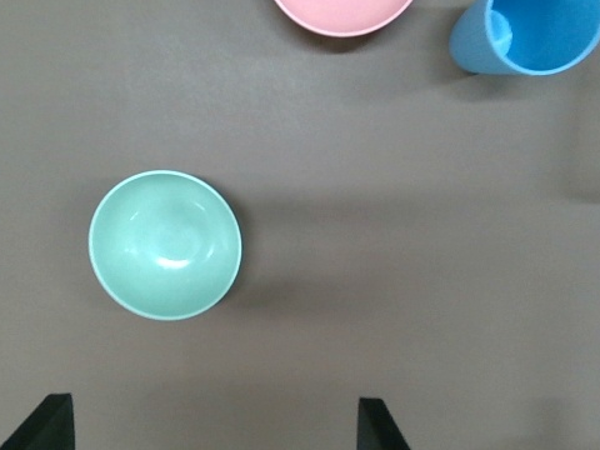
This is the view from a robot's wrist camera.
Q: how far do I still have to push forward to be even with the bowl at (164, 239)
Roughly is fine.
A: 0.31m
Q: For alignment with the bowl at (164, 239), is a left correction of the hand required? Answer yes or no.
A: yes
